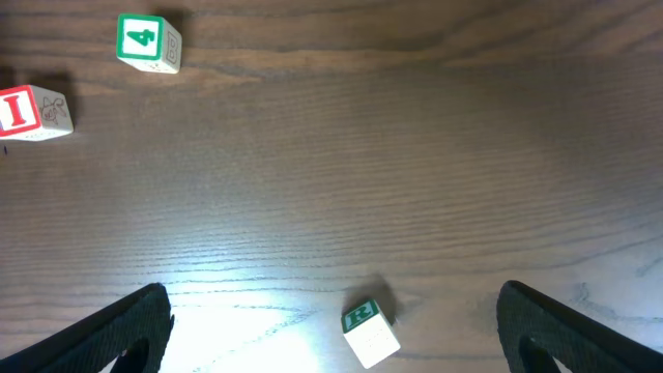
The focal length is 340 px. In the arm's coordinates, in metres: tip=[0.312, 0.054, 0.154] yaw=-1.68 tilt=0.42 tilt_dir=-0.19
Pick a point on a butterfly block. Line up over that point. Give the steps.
Butterfly block: at (35, 117)
Where the gripper would land: (321, 228)
Gap right in the image ≈ -0.189 m
Gap up in the image ≈ 0.077 m
Image right, in the arm's axes = (cos(yaw), sin(yaw)) = (cos(-1.68), sin(-1.68)) = (-0.109, -0.994)
Image up, in the arm's axes = (-sin(yaw), cos(yaw)) = (0.994, -0.109)
Move = gap right * image right + gap up * image up = -0.189 * (-0.109, -0.994) + 0.077 * (0.994, -0.109) = (0.097, 0.179) m
Goal = tip + move = (0.312, 0.054) + (0.097, 0.179) = (0.409, 0.233) m
Length of the move = sqrt(0.097^2 + 0.179^2) = 0.204 m
Lined up before moving (within 0.02 m)? 0.204 >= 0.02, so no
